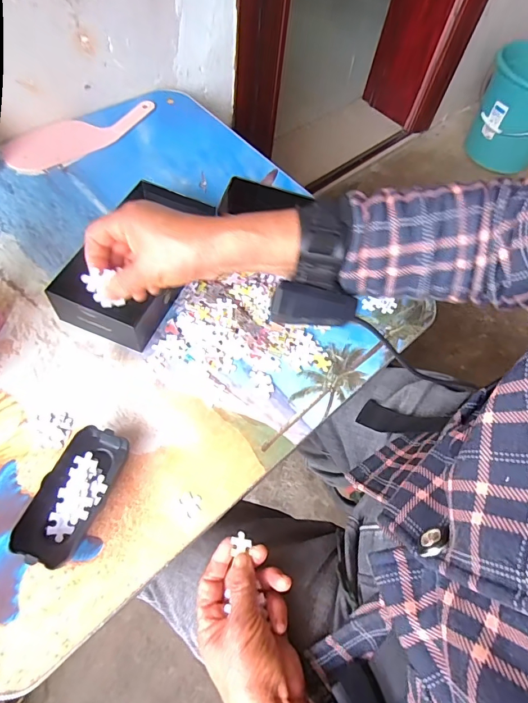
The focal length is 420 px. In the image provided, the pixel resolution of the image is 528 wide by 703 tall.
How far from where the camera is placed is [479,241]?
308 mm

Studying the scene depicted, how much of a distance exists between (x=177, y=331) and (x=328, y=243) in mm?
213

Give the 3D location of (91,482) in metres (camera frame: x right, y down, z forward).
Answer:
(-0.150, 0.114, 0.373)

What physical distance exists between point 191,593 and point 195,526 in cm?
8.0

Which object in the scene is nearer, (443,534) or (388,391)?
(443,534)

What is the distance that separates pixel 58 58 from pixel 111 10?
3.74 inches

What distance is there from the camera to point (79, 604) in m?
0.340

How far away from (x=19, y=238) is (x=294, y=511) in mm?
682

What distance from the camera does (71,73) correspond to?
1.883 ft

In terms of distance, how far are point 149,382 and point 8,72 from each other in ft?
1.489

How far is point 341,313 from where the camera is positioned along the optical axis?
0.339m

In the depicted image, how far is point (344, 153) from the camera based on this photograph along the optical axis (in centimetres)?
152.2

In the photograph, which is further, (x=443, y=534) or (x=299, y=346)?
(x=299, y=346)

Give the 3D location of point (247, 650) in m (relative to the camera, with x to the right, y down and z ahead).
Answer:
(-0.012, 0.226, 0.325)

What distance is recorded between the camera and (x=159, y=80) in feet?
2.172

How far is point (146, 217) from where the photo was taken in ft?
1.075

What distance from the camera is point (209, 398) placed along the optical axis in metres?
0.433

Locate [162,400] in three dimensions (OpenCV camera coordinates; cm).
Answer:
(-10.2, 4.9, 42.7)

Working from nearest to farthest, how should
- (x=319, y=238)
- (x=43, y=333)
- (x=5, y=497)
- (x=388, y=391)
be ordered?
(x=319, y=238) < (x=5, y=497) < (x=43, y=333) < (x=388, y=391)

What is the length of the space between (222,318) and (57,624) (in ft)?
0.988

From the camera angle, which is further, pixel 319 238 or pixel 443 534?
pixel 319 238

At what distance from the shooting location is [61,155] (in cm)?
57.6

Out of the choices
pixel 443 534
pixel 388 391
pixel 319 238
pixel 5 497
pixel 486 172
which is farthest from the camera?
pixel 486 172
